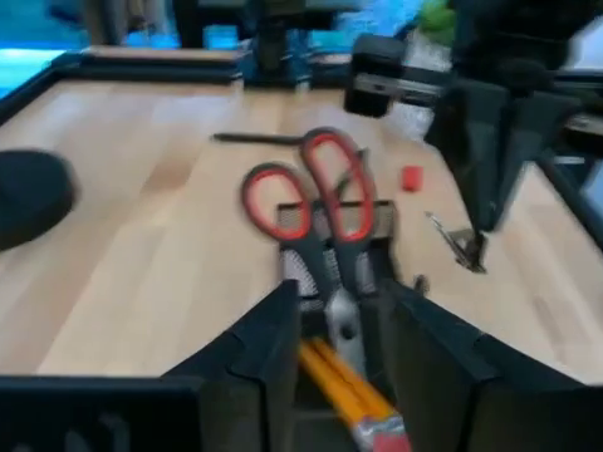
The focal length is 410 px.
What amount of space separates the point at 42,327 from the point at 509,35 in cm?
37.5

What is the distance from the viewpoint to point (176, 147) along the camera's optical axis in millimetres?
525

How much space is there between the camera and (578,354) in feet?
1.008

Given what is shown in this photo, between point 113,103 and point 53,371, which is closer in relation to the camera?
point 53,371

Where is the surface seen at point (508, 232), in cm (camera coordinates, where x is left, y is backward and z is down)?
(-21.0, -41.5, 0.7)

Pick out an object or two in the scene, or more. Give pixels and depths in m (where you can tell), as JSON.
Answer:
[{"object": "tiny clip", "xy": [470, 252]}, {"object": "red eraser", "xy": [412, 178], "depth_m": 0.476}]

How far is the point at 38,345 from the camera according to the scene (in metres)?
0.293

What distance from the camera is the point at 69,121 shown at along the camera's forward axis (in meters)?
0.569

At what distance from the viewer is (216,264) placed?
36.6 cm

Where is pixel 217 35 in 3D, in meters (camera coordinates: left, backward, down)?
(0.193, -0.934, -0.439)

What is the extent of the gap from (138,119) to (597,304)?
0.583 metres

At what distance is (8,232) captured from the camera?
14.24 inches

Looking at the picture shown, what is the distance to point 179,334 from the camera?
1.007 feet

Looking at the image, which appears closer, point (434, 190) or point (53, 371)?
point (53, 371)

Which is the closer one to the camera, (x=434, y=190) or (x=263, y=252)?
(x=263, y=252)

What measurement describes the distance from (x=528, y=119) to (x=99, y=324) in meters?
0.322

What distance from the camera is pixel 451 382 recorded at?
6.5 cm

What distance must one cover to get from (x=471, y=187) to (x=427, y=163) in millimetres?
301
